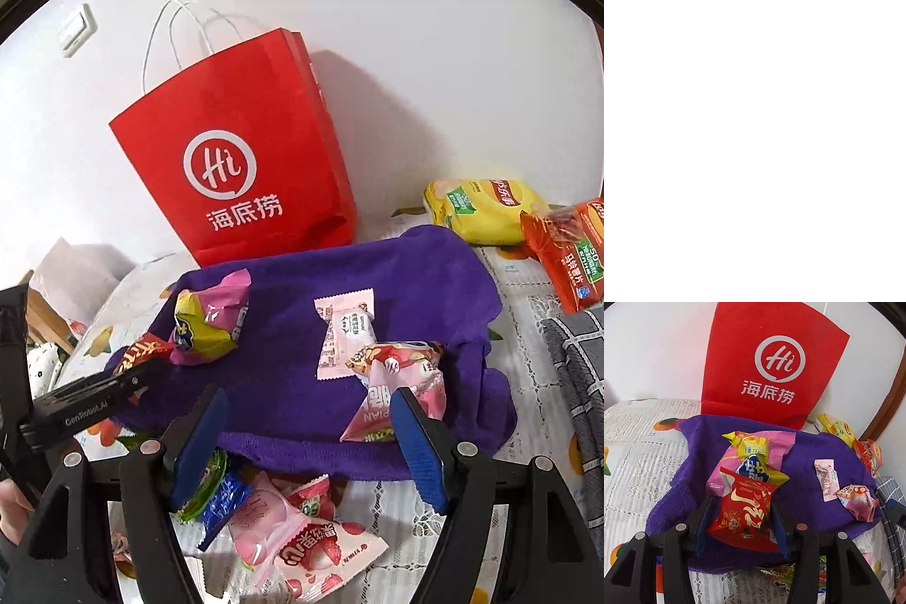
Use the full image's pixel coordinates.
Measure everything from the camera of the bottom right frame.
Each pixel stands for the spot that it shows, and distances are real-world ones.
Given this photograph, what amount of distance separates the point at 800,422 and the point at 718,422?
18.1 centimetres

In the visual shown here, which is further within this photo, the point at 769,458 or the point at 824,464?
the point at 824,464

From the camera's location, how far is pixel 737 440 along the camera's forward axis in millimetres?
170

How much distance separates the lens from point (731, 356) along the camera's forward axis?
0.18 meters

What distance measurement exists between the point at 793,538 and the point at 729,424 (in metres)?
0.20

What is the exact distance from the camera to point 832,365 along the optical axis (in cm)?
20.3

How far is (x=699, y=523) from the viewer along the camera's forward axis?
0.08 m

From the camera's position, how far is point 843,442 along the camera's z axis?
0.31 metres

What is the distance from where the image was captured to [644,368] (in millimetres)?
222

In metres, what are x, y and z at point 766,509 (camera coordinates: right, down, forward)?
(0.009, 0.041, 0.098)

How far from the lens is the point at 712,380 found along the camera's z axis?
205 millimetres

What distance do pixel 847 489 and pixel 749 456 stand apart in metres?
0.18

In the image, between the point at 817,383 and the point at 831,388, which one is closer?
the point at 817,383

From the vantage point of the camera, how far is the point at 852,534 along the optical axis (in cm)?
13.7

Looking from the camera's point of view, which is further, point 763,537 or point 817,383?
point 817,383

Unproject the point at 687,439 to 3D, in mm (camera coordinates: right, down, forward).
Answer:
(-105, -23, 207)

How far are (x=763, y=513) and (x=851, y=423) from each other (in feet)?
1.93
